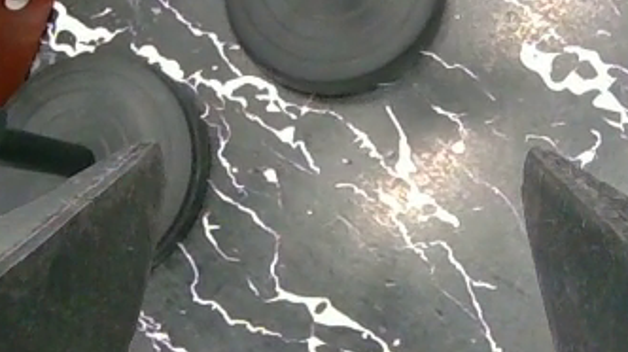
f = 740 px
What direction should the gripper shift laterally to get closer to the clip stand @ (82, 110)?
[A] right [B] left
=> [B]
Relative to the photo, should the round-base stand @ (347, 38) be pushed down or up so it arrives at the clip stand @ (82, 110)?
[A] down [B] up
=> [A]
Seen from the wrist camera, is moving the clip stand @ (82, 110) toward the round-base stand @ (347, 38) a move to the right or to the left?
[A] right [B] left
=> [A]
